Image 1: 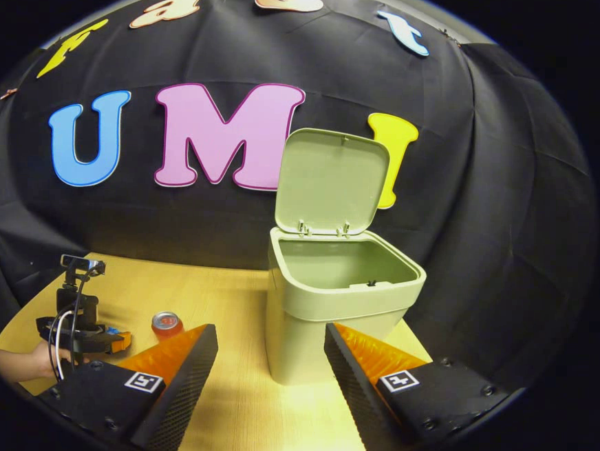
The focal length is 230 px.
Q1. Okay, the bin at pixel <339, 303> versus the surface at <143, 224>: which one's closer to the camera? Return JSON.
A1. {"answer": "bin at pixel <339, 303>"}

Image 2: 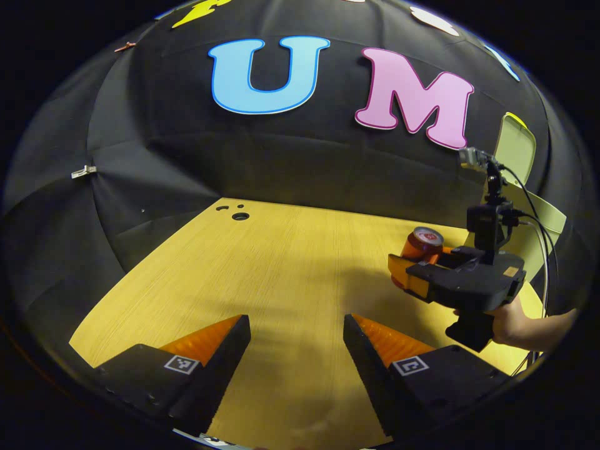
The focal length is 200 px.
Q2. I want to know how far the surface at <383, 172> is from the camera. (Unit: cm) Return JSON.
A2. {"answer_cm": 53.1}

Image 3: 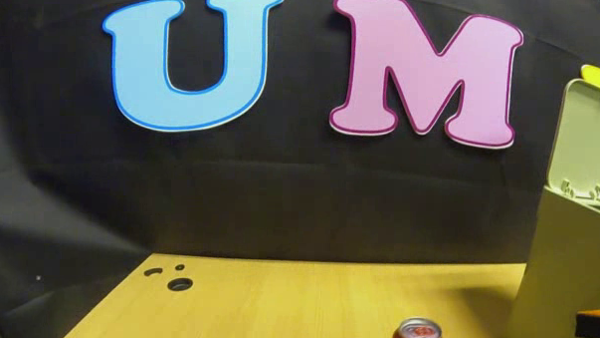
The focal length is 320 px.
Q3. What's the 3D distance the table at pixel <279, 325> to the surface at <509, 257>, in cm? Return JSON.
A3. {"answer_cm": 57.1}

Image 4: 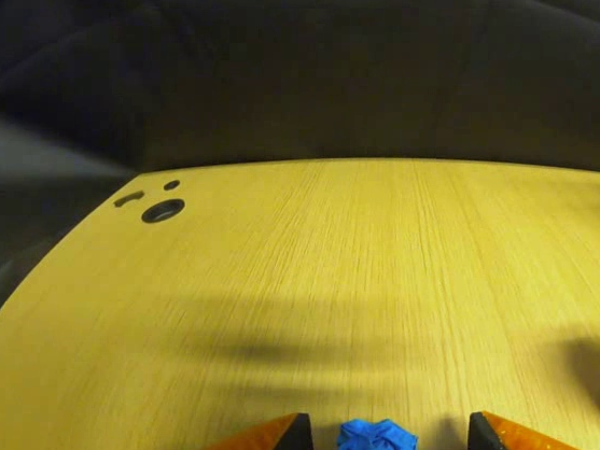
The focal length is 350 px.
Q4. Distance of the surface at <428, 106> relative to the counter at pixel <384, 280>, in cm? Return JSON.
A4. {"answer_cm": 23.2}

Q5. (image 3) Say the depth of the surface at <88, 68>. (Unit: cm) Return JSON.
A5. {"answer_cm": 50.5}

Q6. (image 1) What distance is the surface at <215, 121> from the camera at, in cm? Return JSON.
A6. {"answer_cm": 43.8}

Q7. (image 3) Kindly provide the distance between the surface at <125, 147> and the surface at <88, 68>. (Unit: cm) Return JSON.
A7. {"answer_cm": 20.9}

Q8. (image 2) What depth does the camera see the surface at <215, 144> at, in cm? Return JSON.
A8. {"answer_cm": 51.8}

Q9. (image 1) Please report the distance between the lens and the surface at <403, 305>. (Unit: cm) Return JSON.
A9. {"answer_cm": 26.1}

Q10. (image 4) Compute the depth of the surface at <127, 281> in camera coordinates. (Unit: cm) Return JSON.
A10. {"answer_cm": 27.3}

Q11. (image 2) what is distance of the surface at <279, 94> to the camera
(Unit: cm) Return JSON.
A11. {"answer_cm": 41.1}

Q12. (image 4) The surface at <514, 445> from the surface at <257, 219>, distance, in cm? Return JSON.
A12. {"answer_cm": 28.9}

